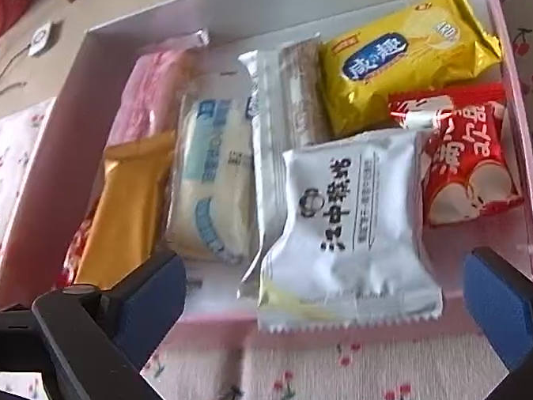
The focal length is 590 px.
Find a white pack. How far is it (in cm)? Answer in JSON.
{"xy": [347, 228], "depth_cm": 19.3}
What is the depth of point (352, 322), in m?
0.18
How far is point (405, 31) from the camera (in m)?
0.28
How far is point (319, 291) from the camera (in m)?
0.19
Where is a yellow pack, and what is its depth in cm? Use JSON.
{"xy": [402, 58], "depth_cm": 26.5}
